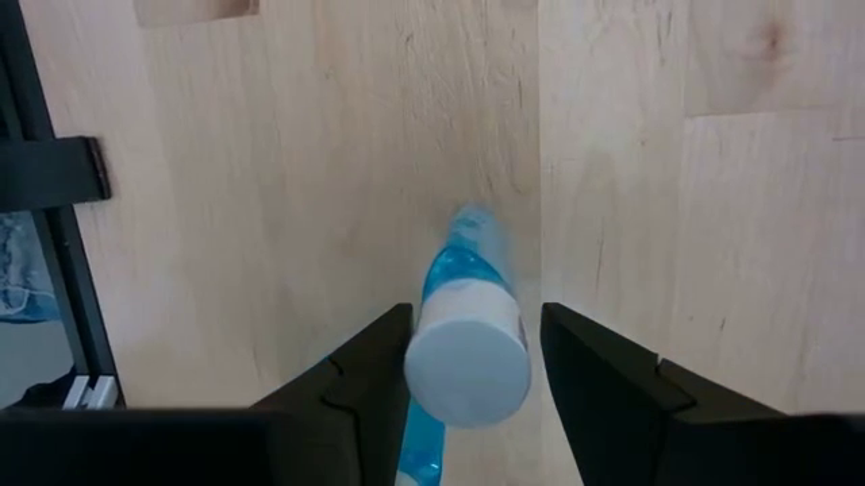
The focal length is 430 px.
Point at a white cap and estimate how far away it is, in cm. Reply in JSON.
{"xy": [466, 357], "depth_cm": 8.7}
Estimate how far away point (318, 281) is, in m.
0.176
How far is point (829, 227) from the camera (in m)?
0.149
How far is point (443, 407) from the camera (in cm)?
8.8
